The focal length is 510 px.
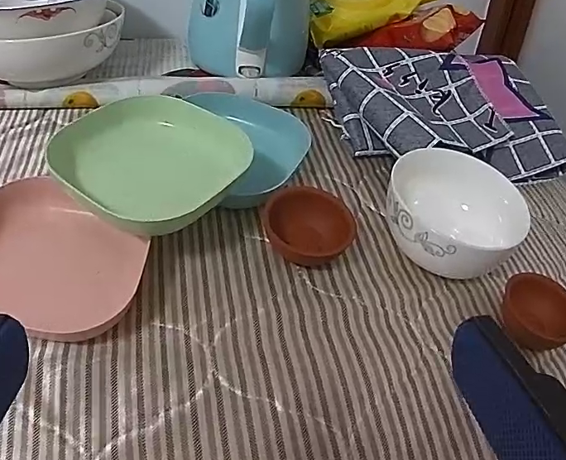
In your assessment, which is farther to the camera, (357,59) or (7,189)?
(357,59)

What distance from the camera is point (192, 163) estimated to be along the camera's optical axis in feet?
1.306

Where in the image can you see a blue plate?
[263,141]

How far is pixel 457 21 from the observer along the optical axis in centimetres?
56.9

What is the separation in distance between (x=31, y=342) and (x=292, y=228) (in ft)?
0.703

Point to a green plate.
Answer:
(150, 170)

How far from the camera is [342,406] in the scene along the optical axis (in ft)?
1.011

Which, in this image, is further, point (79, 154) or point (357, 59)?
point (357, 59)

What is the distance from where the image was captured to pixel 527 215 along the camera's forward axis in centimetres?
38.2

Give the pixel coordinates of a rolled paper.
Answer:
(86,98)

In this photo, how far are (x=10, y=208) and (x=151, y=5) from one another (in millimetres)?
390

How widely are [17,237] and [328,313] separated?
0.242 m

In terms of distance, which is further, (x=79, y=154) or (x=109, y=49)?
(x=109, y=49)

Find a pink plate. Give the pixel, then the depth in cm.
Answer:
(45,257), 34.9 cm

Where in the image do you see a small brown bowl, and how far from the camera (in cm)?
(310, 224), 40.9 cm

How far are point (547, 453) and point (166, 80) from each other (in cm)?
50.9

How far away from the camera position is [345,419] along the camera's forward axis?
0.992 ft

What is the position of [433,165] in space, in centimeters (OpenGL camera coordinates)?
(13.2, 5.4, -43.0)

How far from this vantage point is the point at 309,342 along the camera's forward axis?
0.343m

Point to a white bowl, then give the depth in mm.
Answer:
(458, 211), 428 mm

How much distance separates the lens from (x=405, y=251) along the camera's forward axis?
393mm

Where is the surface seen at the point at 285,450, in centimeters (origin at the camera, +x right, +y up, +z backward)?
(0.3, -13.1, -28.3)

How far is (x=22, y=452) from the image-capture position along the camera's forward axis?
0.248 meters
